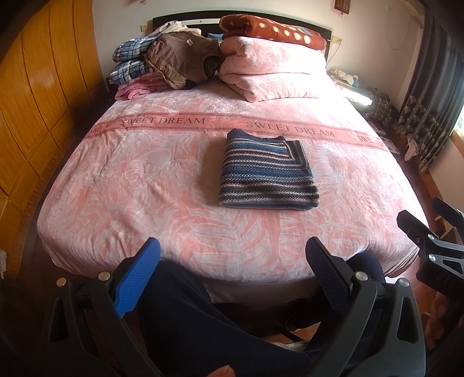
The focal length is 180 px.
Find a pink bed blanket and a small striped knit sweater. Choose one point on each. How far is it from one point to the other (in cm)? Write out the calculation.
Pink bed blanket: at (142, 176), depth ≈ 51.4 cm
Small striped knit sweater: at (264, 173), depth ≈ 47.3 cm
Gap in the image plane ≈ 37.2 cm
Depth gap = 51.4 - 47.3 = 4.1 cm
Total distance = √(gap in the image plane² + depth gap²) = √(37.2² + 4.1²) = 37.4 cm
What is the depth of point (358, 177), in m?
0.574
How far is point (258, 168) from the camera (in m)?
0.477
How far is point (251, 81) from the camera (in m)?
0.773
